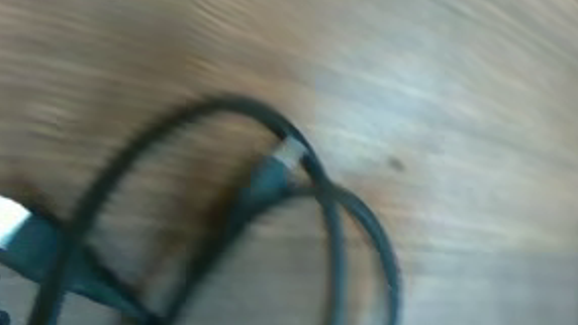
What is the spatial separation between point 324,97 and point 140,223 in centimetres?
7.7

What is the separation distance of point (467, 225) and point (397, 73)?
0.100 m

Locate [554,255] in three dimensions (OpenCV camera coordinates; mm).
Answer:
(160, 55, 393)

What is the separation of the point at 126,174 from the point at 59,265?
2.9 centimetres

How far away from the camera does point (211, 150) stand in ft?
0.660

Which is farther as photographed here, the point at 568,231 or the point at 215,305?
the point at 568,231

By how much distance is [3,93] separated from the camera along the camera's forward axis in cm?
15.6

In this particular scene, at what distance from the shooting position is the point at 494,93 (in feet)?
0.998

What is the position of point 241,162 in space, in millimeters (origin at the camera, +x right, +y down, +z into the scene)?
(-15, 0, 211)

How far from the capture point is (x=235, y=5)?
0.194 m

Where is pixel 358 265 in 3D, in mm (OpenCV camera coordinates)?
(28, 40, 265)

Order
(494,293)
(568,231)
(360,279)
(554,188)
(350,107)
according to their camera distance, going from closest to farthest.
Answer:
(350,107)
(360,279)
(494,293)
(554,188)
(568,231)

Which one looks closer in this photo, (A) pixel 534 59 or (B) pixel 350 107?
(B) pixel 350 107

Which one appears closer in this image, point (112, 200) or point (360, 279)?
point (112, 200)

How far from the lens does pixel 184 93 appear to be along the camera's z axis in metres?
0.190

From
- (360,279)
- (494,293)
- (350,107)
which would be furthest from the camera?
(494,293)

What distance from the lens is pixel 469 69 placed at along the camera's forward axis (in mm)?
286

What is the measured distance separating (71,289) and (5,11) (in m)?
0.075

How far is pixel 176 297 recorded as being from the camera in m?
0.207

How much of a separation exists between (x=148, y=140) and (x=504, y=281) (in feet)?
0.791

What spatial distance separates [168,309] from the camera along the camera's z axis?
0.675 ft

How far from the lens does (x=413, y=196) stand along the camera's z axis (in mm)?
280

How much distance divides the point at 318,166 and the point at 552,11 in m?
0.174
